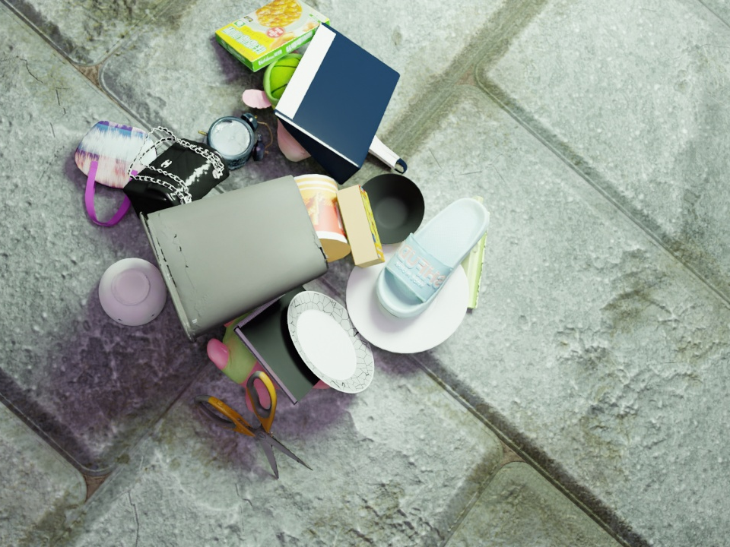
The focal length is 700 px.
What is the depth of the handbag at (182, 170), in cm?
113.9
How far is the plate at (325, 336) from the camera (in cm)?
115.1
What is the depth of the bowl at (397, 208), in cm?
123.6
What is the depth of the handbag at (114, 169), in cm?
118.6
